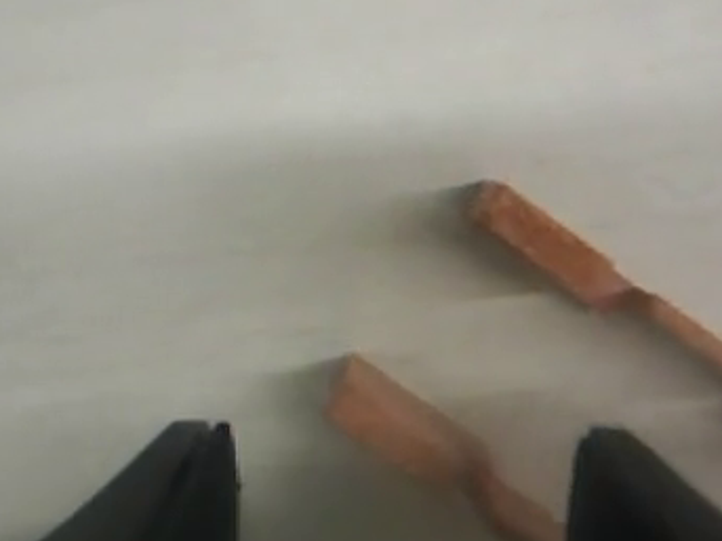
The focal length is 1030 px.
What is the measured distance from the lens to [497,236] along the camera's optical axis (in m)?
0.149

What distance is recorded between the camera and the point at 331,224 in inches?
5.95

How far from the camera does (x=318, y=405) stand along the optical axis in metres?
0.153

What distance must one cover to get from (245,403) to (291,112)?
43 mm

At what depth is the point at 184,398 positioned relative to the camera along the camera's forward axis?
15.3 centimetres

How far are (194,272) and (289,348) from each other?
1.8cm

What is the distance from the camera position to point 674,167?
0.149m

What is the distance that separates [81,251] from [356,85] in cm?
4.7

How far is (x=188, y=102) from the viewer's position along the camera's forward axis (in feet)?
0.494

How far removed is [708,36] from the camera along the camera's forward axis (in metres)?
0.148

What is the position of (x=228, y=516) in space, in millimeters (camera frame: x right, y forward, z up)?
(-14, 115, -27)

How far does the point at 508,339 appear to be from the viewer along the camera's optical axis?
151 millimetres

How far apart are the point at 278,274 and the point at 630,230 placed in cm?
5.2

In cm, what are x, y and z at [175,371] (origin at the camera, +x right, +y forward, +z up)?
(-2.7, 15.3, -1.5)

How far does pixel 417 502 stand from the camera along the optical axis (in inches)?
6.05

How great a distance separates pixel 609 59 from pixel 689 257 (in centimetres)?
3.1

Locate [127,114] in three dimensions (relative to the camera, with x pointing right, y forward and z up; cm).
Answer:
(-3.3, 15.1, 2.2)

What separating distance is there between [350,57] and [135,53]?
0.031 metres
